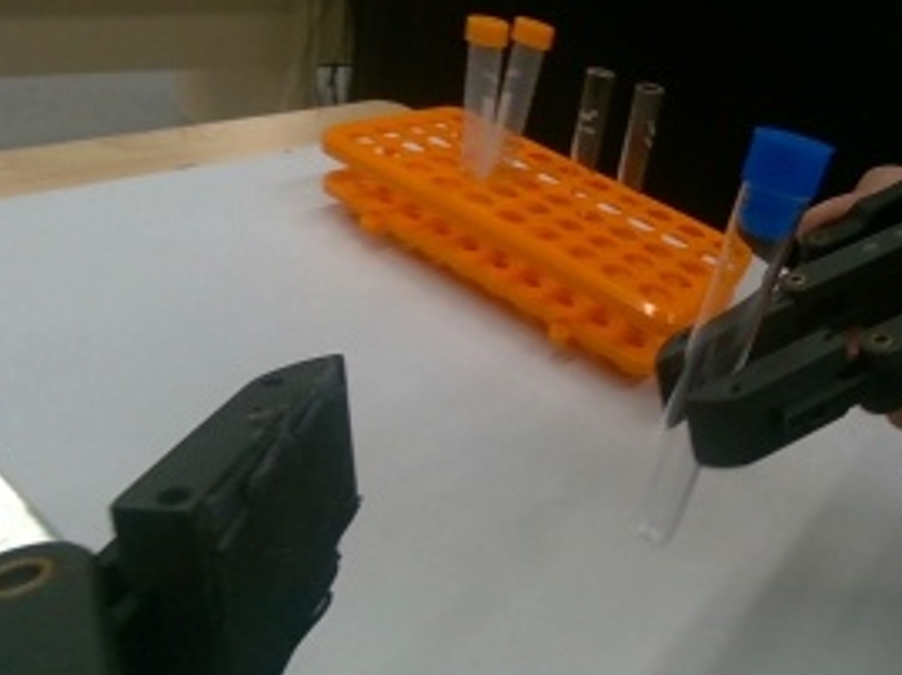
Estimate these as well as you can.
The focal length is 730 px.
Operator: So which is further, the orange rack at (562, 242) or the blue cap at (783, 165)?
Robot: The orange rack.
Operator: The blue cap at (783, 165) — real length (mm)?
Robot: 22 mm.
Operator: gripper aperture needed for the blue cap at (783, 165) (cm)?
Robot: 1.4 cm.
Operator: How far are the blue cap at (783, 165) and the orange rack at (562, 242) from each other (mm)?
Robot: 229 mm.
